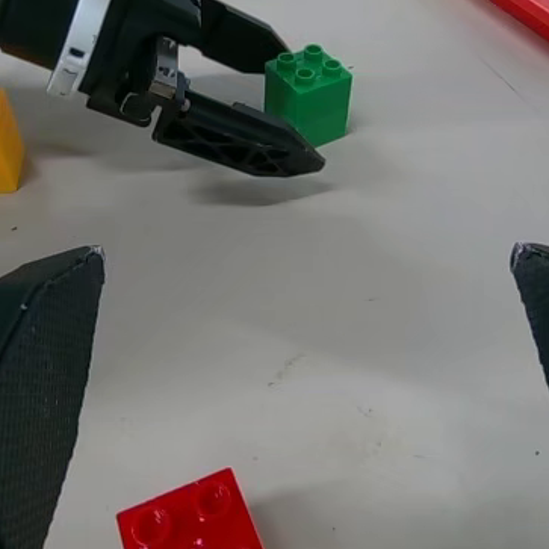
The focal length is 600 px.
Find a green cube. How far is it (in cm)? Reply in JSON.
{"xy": [309, 85], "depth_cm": 27.3}
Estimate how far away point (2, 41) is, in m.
0.232
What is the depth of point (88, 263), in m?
0.095
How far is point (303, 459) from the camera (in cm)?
18.3
